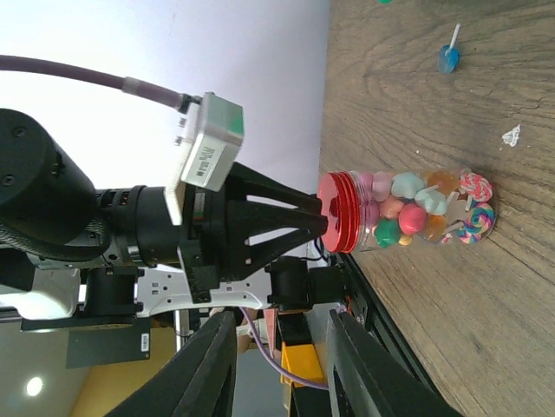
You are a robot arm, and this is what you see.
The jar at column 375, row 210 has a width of 5.8 centimeters.
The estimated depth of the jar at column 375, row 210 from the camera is 24.4 centimeters.
